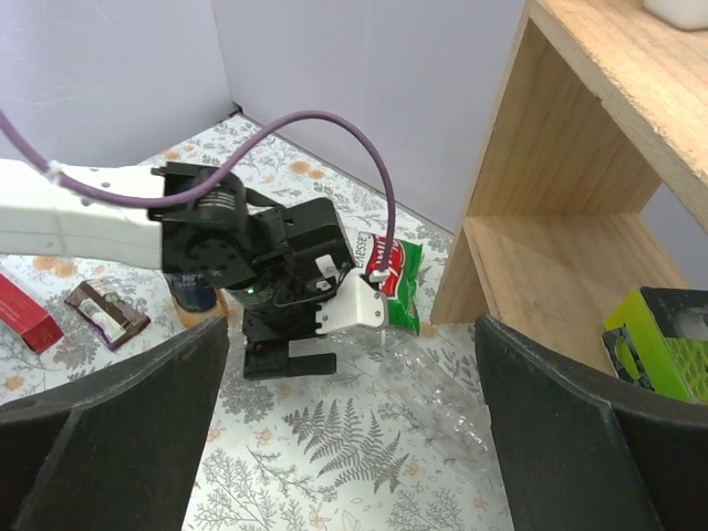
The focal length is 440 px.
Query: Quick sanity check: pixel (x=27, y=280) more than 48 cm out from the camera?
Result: Yes.
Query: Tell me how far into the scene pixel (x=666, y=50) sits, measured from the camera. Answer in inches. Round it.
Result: 10 in.
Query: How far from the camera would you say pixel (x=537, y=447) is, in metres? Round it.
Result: 0.10 m.
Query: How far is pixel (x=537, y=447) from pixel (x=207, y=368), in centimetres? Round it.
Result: 9 cm.
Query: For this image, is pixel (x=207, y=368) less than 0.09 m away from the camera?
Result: No.
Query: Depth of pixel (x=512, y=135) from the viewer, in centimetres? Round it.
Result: 39 cm.
